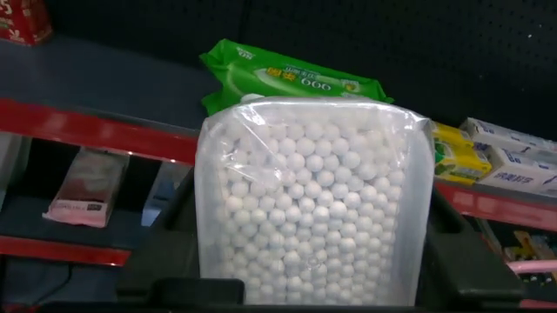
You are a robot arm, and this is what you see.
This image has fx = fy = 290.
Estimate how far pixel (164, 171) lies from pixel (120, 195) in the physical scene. 0.120 metres
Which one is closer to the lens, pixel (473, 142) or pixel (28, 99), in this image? Pixel (28, 99)
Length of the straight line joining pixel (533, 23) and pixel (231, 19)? 0.603 metres
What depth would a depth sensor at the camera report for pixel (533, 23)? 0.573 metres
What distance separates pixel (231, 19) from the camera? 0.543 metres
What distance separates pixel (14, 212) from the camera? 0.633 metres
